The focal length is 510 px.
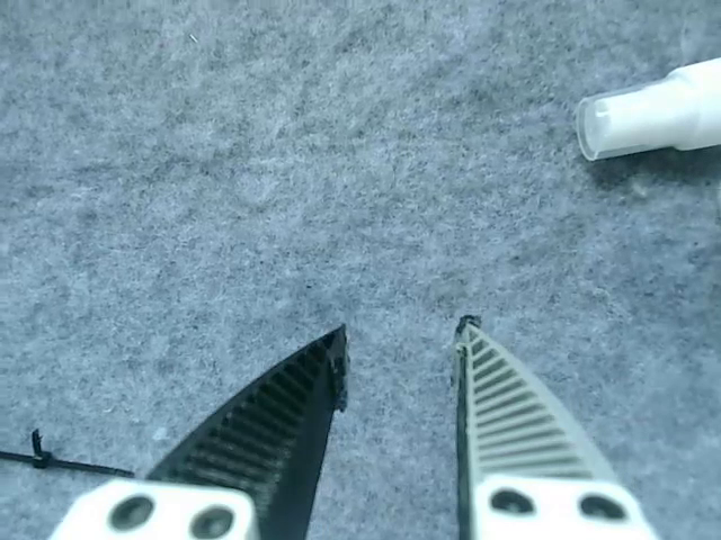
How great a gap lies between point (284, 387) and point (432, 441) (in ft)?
0.247

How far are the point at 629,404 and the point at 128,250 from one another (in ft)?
0.560

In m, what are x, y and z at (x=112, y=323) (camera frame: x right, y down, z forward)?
(-0.087, 0.019, 0.180)

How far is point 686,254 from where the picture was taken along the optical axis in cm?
15.2

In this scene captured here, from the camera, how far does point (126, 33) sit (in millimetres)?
180

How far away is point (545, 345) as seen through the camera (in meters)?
0.158

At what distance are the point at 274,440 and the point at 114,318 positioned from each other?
115 mm

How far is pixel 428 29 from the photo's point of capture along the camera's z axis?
16.3 centimetres

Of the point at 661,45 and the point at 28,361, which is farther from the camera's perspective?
the point at 28,361

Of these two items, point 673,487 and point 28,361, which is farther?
point 28,361

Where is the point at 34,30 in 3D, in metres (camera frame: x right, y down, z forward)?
(-0.119, -0.088, 0.186)

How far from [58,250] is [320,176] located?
3.91 inches

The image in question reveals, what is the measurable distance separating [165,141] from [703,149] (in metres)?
0.172

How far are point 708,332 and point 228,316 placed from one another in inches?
5.89

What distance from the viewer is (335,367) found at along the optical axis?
12.2 cm

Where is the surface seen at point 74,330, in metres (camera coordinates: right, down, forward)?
(-0.101, 0.021, 0.182)

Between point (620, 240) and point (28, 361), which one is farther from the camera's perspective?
point (28, 361)

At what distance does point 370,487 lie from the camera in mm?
166

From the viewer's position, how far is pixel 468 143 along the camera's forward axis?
0.161 meters

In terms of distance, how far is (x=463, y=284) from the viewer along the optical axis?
16.2 centimetres

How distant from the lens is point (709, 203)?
15.1 centimetres
